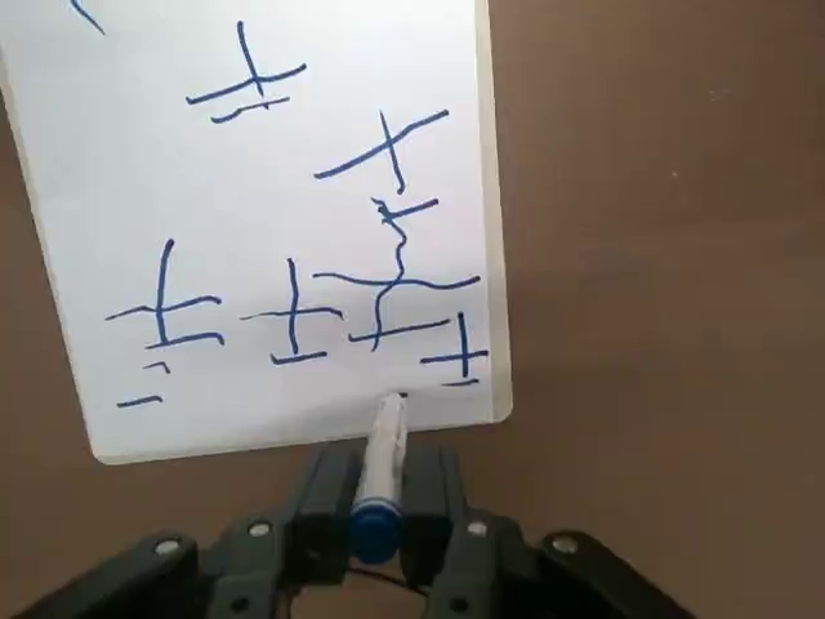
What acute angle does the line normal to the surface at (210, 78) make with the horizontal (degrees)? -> Approximately 90 degrees
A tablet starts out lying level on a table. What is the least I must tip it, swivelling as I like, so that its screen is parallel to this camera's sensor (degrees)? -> Approximately 11 degrees
